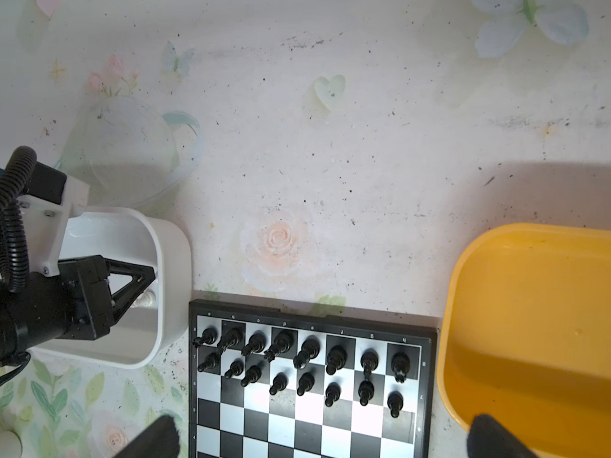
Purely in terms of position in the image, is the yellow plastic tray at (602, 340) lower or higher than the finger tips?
In the image, the yellow plastic tray at (602, 340) appears higher than the finger tips.

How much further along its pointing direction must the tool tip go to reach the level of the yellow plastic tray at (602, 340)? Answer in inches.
5.7 in more.

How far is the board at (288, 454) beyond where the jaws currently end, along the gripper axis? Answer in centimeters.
Around 15.1 cm to go.

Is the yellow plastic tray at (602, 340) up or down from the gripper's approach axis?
The gripper should go down.

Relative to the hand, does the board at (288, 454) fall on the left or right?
Easy: left.

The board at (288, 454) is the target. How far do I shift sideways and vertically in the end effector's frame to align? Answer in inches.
Move the gripper 1.5 in to the left and 9.8 in down.

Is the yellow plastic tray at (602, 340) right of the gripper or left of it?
Right for the yellow plastic tray at (602, 340).

